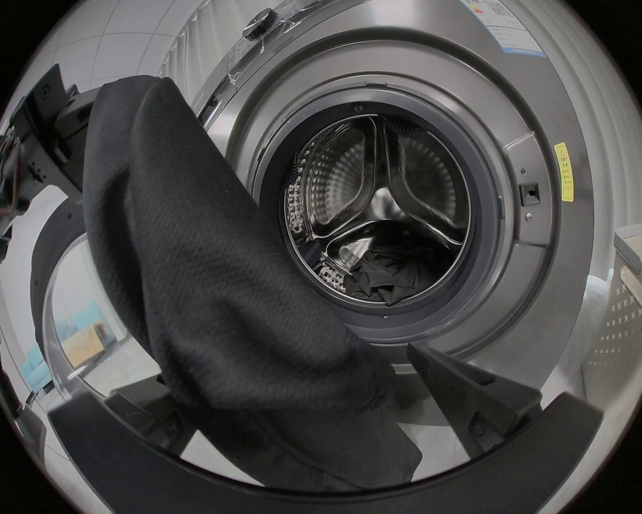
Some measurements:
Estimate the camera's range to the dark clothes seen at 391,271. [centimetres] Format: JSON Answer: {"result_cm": 36.4}
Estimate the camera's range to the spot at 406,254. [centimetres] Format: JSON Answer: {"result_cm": 37.6}
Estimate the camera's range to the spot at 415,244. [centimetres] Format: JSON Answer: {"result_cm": 39.2}
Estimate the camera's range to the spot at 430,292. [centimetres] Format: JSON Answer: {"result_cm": 23.8}
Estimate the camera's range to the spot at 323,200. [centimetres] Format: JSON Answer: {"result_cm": 53.4}
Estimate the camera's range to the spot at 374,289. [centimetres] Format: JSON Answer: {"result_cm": 34.8}
